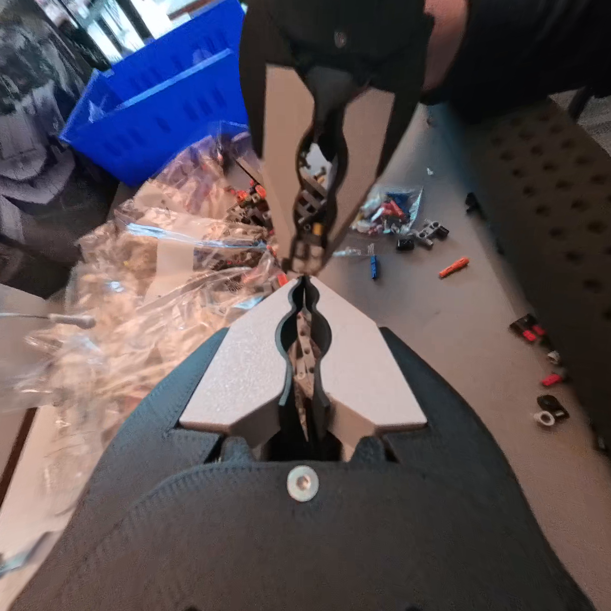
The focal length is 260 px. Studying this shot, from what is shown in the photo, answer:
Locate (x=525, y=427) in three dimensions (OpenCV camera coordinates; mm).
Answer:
(141, 78, 164)

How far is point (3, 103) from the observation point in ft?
1.075

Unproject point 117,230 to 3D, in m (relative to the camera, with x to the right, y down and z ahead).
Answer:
(-0.250, -0.100, 0.341)

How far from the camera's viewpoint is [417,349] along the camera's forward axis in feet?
0.666

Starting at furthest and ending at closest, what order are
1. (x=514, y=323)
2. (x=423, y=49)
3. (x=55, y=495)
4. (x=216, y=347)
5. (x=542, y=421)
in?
(x=55, y=495), (x=514, y=323), (x=542, y=421), (x=423, y=49), (x=216, y=347)

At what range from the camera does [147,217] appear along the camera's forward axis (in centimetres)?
30.0

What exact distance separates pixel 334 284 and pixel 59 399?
0.294 meters

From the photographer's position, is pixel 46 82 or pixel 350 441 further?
pixel 46 82

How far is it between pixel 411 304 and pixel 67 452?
0.326 metres

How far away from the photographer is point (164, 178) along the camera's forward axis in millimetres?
368

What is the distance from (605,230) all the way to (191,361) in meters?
0.269

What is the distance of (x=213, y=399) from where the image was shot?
6.9 centimetres

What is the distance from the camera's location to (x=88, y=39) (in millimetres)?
2059

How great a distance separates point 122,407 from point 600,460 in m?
0.348

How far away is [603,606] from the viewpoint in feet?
0.418

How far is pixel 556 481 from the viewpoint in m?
0.150

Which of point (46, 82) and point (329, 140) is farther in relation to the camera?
point (46, 82)

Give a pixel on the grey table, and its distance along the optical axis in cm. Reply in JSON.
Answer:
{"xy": [413, 330], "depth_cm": 20.9}
